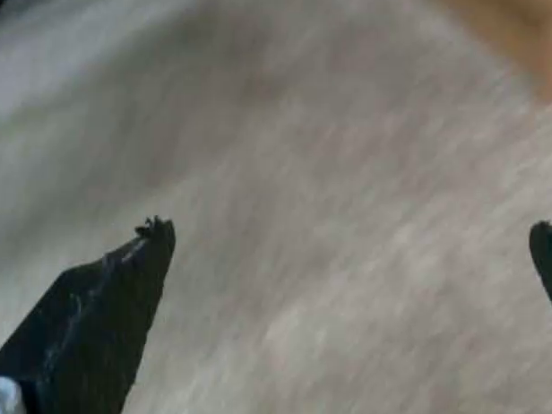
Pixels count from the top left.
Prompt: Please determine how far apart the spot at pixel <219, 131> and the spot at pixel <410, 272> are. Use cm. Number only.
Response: 20.3

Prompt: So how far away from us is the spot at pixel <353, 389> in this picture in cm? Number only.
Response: 24.8

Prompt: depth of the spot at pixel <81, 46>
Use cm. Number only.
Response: 53.7

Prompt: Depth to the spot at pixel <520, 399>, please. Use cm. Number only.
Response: 22.2

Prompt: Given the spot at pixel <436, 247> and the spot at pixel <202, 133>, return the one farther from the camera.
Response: spot at pixel <202, 133>

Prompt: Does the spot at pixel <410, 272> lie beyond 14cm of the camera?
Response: Yes

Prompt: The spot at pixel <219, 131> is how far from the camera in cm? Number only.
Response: 40.2

